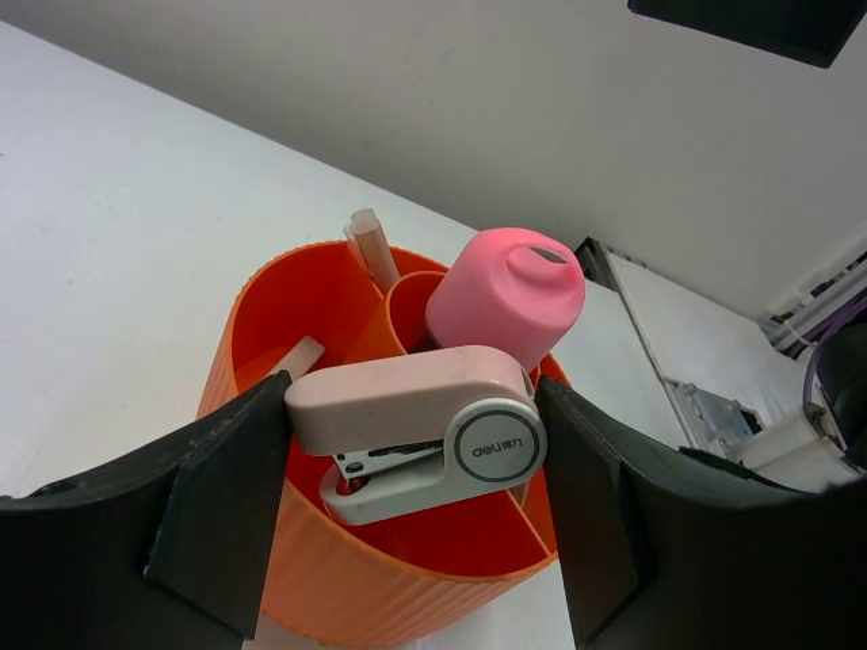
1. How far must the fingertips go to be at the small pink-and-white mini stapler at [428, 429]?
2.1 cm.
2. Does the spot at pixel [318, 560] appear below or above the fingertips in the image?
Below.
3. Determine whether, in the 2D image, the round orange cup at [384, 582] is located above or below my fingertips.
Below.
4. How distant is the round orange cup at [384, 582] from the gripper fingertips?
5.3 cm.
